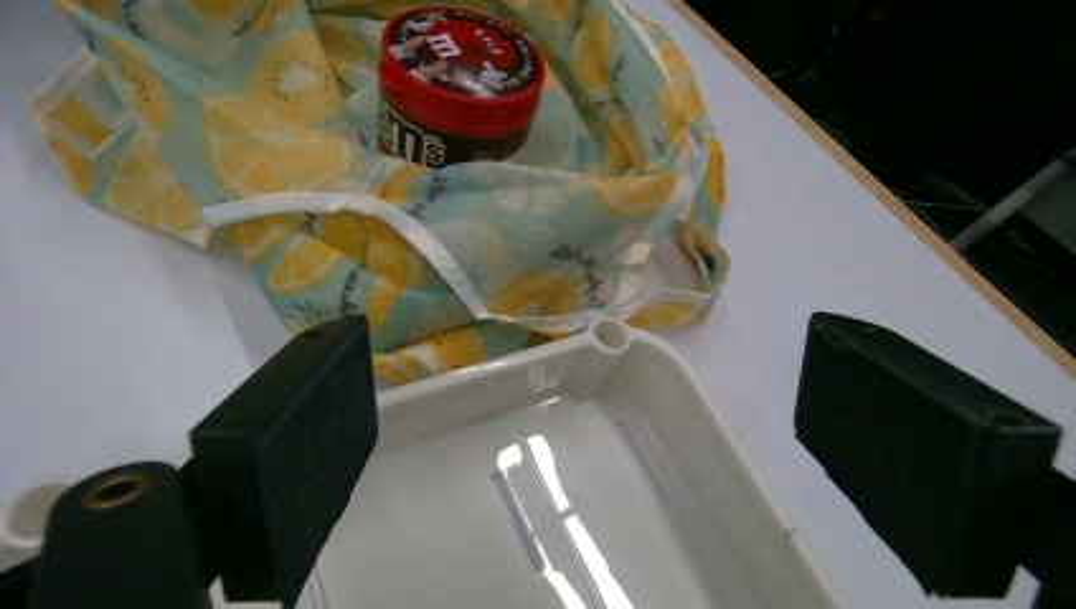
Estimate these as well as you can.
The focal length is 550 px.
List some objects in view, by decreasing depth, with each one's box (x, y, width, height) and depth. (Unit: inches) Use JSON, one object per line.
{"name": "white plastic tray", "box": [320, 320, 517, 289], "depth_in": 8.1}
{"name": "red lidded M&M's jar", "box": [378, 8, 168, 159], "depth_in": 7.8}
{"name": "lemon print fabric bag", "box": [33, 0, 695, 383], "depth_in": 7.4}

